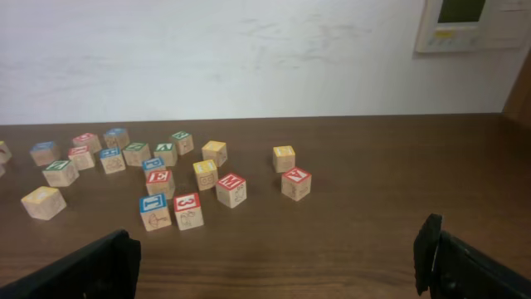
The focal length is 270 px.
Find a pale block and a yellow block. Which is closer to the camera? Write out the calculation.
Pale block: pixel (231, 186), depth ≈ 35.5 cm
Yellow block: pixel (203, 166), depth ≈ 39.7 cm
Compare the depths: 35.5 < 39.7
Closer to the camera: pale block
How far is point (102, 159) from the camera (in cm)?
42.6
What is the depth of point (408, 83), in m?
0.60
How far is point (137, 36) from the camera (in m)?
0.54
